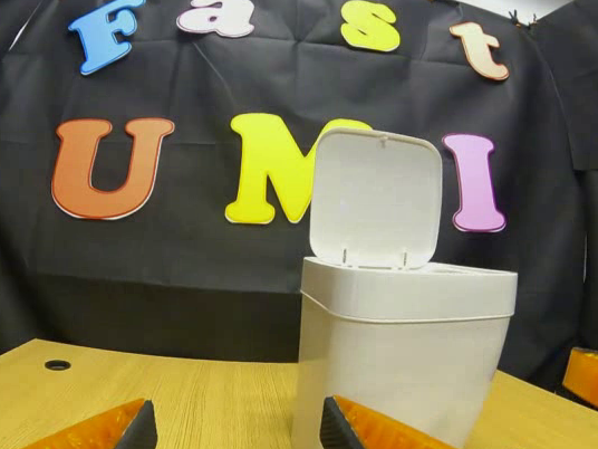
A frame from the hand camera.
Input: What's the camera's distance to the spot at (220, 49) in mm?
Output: 801
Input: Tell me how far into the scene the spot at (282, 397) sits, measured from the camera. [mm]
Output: 527
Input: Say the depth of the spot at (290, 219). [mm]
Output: 766
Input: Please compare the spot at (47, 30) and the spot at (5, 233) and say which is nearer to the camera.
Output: spot at (5, 233)
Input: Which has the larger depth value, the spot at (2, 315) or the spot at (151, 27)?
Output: spot at (151, 27)
